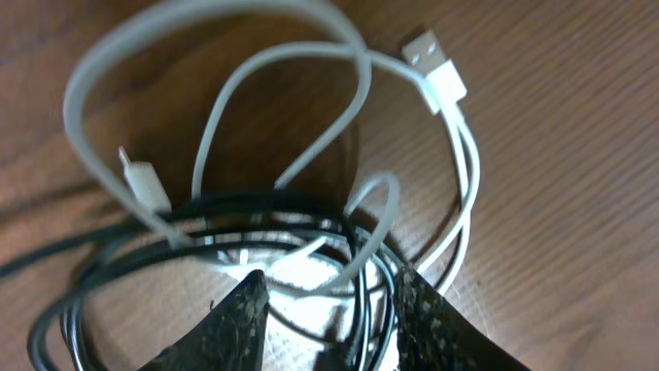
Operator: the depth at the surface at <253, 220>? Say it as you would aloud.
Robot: One hundred twenty-five millimetres
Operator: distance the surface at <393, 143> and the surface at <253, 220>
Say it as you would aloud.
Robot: Sixty millimetres
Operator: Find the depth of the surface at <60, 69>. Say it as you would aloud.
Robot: One hundred nine millimetres
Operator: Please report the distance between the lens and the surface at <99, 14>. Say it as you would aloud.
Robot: One hundred eight millimetres
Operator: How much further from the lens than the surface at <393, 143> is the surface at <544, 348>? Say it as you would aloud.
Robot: Twenty-nine millimetres
